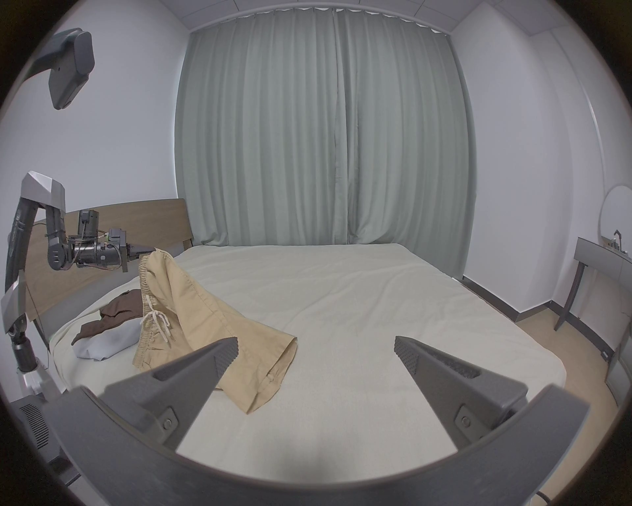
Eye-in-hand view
**distance camera the spot at pixel (280,116)
Measure in centimeters.**
~115.3 cm

**More than 49 cm between the camera and the spot at pixel (224,261)? Reply YES or NO.**
YES

**Is the spot at pixel (382,179) more than 53 cm from where the picture was taken? Reply YES or NO.**
YES

**How much distance separates the camera from the spot at pixel (256,280), in centimeters?**
~82.1 cm

**The spot at pixel (305,205): more than 300 cm from the lens or not? Reply YES or NO.**
NO

**How far is the spot at pixel (202,196) from me, looking through this camera, in centimeters?**
~133.0 cm

**Compute the depth of the spot at pixel (344,267) in camera coordinates. Measure in centimeters.**
~97.8 cm

